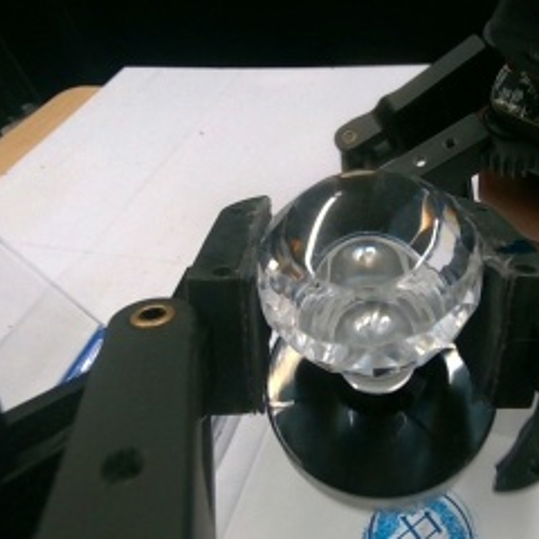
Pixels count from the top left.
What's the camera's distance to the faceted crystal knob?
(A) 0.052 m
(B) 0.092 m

B

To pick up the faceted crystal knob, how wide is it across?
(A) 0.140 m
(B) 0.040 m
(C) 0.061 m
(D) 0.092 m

B

